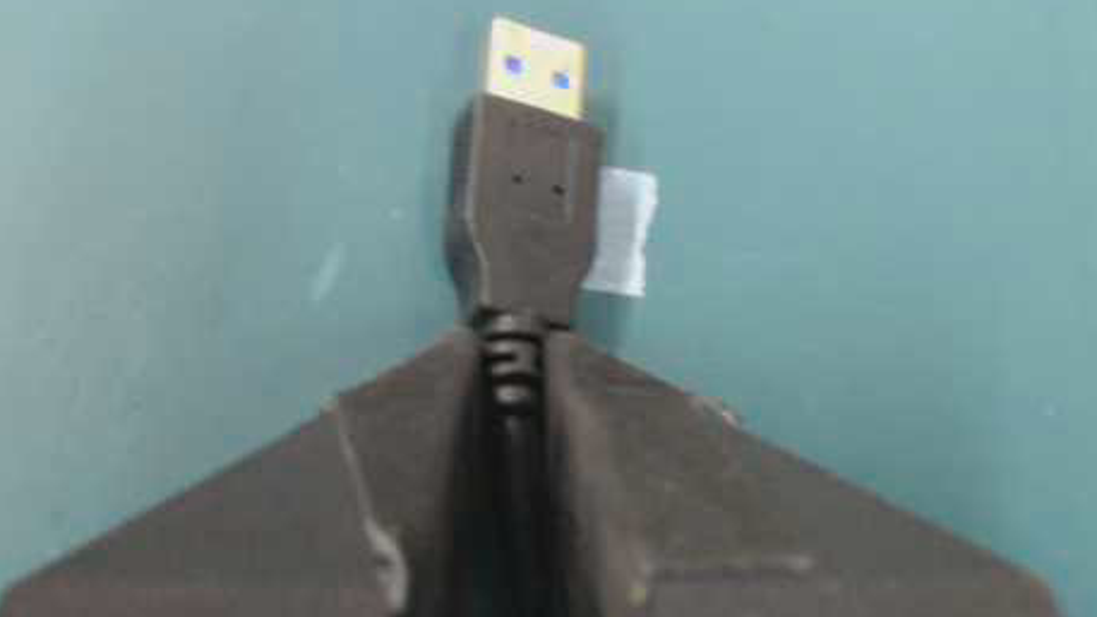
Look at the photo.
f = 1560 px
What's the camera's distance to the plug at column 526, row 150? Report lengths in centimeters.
16.4

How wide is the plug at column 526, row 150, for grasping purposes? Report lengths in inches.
0.6

